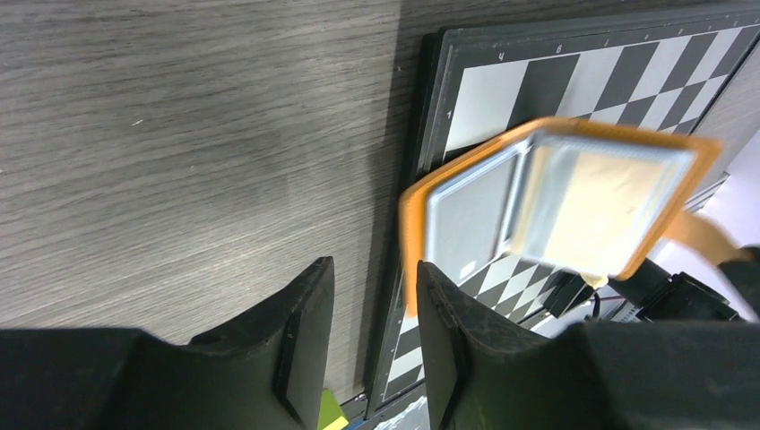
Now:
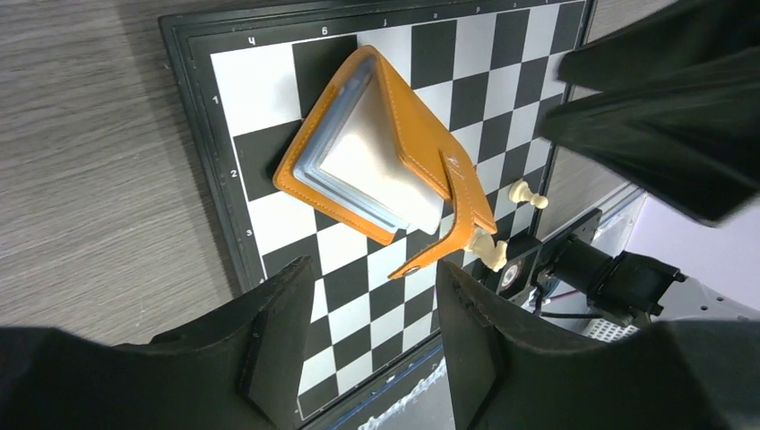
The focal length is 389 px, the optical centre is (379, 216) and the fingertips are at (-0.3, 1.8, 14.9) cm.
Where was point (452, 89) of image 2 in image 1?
[622, 111]
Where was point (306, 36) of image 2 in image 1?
[543, 54]
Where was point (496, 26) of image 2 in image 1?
[685, 49]
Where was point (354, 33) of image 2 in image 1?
[579, 52]
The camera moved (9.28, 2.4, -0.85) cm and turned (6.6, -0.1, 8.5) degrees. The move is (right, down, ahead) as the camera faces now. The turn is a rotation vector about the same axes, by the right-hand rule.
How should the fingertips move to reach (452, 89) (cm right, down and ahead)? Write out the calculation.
In image 1: (622, 111)
Lens distortion: small
Corrected for the turn = (622, 111) rotated by (-6.6, 0.1, -8.5) degrees = (601, 124)
Parallax in x = 601 - 452 = 149 px
Pixels from centre = 601 - 379 = 222 px
Depth = (focal length · move right - pixels from centre · move ahead) / parallax = (389 · 9.28 - 222 · (-0.85)) / 149 = (3609.92 - (-188.7)) / 149 = 3798.62 / 149 = 25.5 cm
Right of the camera = (x - centre x) · depth / focal length = (452 - 379) · 25.5 / 389 = 4.8 cm
Down from the camera = (y - centre y) · depth / focal length = (89 - 216) · 25.5 / 389 = -8.3 cm
Offset = (right, down, depth) - fingertips = (4.8, -8.3, 25.5) - (-0.3, 1.8, 14.9) = (5.1, -10.1, 10.6) cm
Would closing now pinch that exact spot? no
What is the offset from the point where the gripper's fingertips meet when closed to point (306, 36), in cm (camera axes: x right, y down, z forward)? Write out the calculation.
In image 1: (543, 54)
Lens distortion: small
Corrected for the turn = (543, 54) rotated by (-6.6, 0.1, -8.5) degrees = (515, 83)
Parallax in x = 515 - 306 = 209 px
Pixels from centre = 515 - 379 = 136 px
Depth = (focal length · move right - pixels from centre · move ahead) / parallax = (389 · 9.28 - 136 · (-0.85)) / 209 = (3609.92 - (-115.6)) / 209 = 3725.52 / 209 = 17.8 cm
Right of the camera = (x - centre x) · depth / focal length = (306 - 379) · 17.8 / 389 = -3.3 cm
Down from the camera = (y - centre y) · depth / focal length = (36 - 216) · 17.8 / 389 = -8.2 cm
Offset = (right, down, depth) - fingertips = (-3.3, -8.2, 17.8) - (-0.3, 1.8, 14.9) = (-3.0, -10.0, 2.9) cm
Would closing now pinch that exact spot? no
